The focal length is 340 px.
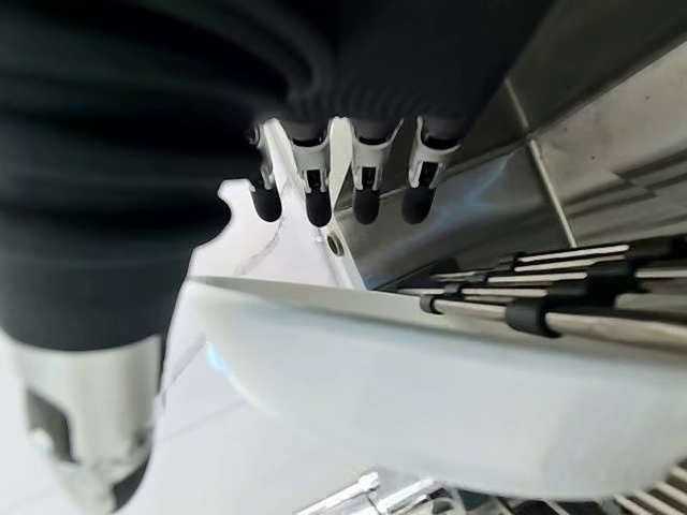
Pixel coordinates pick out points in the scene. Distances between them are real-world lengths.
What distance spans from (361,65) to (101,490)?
11.3 centimetres

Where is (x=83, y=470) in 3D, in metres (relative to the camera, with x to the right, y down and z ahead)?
(-0.053, 0.042, 0.073)

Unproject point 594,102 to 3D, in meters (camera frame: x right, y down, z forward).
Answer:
(0.207, -0.133, 0.263)

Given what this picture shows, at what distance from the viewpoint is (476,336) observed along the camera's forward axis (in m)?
0.09

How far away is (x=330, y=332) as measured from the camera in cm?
9.9

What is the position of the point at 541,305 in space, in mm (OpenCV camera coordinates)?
(60, 9, 95)

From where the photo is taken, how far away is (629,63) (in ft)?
0.73

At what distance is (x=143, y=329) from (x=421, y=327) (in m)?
0.07

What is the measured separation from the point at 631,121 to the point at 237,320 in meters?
0.31

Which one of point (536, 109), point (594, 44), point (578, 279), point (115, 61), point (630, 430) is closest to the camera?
point (115, 61)

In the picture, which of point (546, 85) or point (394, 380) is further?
point (546, 85)

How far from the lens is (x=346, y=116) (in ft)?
0.26

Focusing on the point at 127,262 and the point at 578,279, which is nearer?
the point at 127,262

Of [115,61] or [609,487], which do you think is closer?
[115,61]

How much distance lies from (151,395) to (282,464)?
0.46m

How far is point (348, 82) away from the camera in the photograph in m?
0.07

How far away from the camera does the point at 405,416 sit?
10.0 cm

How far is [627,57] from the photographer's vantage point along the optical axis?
221 mm

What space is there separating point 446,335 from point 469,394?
17 millimetres

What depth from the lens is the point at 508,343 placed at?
8.2 centimetres

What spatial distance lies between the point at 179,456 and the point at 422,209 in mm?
458

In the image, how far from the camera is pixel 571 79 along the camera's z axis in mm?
262

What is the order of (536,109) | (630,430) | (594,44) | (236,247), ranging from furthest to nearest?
(236,247) → (536,109) → (594,44) → (630,430)
